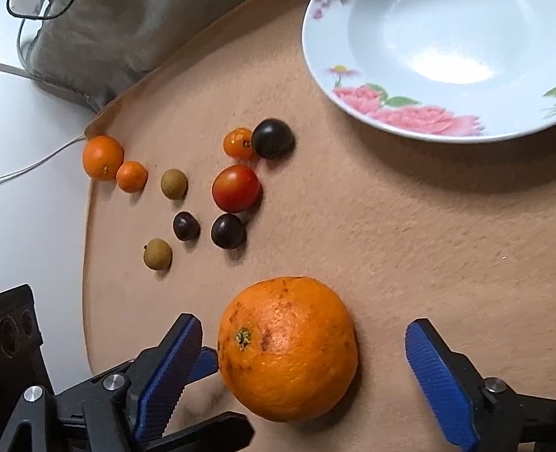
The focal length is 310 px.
Distance, the surface at [324, 404] to the surface at [310, 18], in cm?
About 21.0 centimetres, straight-line.

From this vantage point, how far off is the surface at [216, 214], in cm?
Estimated at 22.8 centimetres.

The surface at [291, 178] or the surface at [324, 404]: which one is farther away from the camera?
That's the surface at [291, 178].

Tell me the distance between the camera and the surface at [310, 18]. Give it in cm.
15.8 centimetres from the camera.

I'd like to know which is nearer the camera: the surface at [156, 391] or the surface at [317, 28].
Should be the surface at [156, 391].

Along the viewing direction, how far away is the surface at [380, 43], in cm?
Depth: 14.9 centimetres.

Between the surface at [216, 214] and the surface at [380, 43], how far is it, in cm?
Somewhere around 16.3 centimetres.

